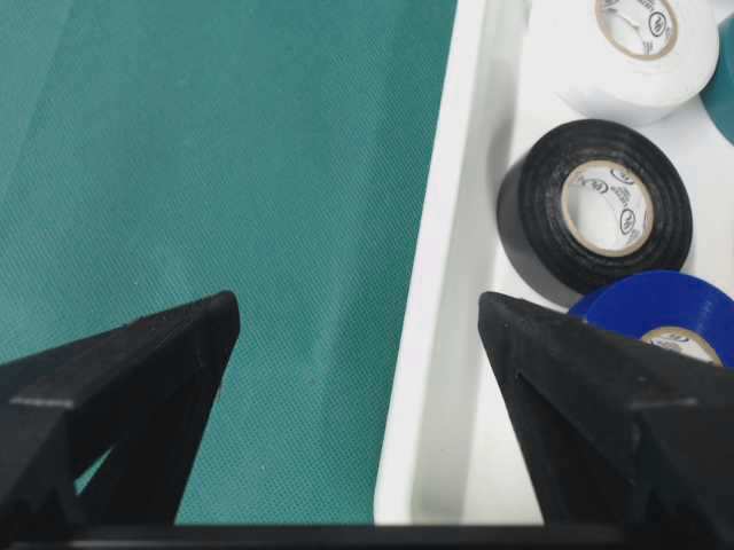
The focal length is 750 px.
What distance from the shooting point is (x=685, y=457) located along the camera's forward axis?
78 millimetres

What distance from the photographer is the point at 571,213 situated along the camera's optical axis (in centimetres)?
29.0

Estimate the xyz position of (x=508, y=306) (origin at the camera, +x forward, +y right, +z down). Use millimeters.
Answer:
(138, 27, 4)

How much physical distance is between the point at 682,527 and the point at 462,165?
6.92 inches

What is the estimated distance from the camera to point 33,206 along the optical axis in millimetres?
246

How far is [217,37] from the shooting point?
10.85 inches

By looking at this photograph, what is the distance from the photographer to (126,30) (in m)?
0.268

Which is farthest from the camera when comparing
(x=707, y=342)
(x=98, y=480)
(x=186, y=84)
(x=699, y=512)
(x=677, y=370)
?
(x=186, y=84)

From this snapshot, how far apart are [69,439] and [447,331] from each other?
0.633ft

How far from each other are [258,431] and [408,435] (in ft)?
0.183

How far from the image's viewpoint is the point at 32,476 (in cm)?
7.9

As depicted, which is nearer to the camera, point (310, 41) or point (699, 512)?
point (699, 512)

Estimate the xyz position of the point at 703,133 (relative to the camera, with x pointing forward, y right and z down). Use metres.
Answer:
(0.317, 0.145, -0.065)

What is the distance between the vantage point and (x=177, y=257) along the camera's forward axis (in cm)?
25.3

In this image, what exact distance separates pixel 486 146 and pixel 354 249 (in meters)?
0.069

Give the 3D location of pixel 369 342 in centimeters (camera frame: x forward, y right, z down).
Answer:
(26.2, 0.3, 2.0)

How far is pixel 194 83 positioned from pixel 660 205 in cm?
17.7

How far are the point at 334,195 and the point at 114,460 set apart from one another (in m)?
0.165

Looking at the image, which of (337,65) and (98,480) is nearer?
(98,480)

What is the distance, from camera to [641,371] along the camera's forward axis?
0.099 m

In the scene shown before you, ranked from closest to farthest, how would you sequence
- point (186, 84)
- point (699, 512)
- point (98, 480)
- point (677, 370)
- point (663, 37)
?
point (699, 512), point (677, 370), point (98, 480), point (186, 84), point (663, 37)

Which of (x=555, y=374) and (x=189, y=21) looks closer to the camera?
(x=555, y=374)

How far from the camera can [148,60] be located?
0.267m
